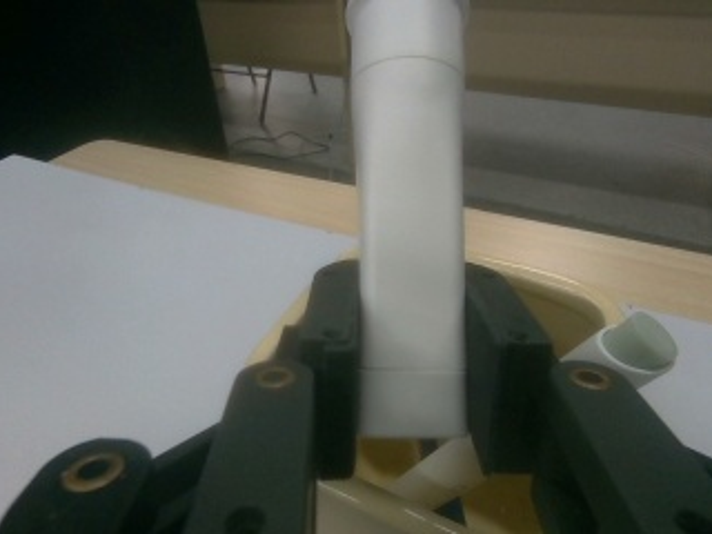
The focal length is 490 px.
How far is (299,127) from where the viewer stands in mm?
2117

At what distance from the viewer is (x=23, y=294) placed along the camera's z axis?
332 mm

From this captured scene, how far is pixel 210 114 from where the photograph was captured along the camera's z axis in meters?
1.33

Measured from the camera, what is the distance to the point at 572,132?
1.96 metres

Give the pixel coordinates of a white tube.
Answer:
(412, 201)

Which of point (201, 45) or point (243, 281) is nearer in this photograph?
point (243, 281)

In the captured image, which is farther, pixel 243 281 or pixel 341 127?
pixel 341 127

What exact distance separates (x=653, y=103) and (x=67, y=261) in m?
1.43

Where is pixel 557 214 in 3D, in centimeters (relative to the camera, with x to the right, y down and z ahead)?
(63.8, -16.6, 152.4)

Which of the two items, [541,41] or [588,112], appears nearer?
[541,41]

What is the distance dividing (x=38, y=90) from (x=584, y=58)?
128.9 centimetres

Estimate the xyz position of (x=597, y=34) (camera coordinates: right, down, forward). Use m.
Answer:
(0.624, -0.601, 1.235)

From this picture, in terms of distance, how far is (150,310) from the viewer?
1.012ft

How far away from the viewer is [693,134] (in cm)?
187.4

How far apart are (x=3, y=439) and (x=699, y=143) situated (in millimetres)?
2239

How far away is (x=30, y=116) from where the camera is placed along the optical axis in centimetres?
92.5

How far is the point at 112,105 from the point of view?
1070 millimetres

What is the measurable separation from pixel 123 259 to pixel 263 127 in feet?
6.32
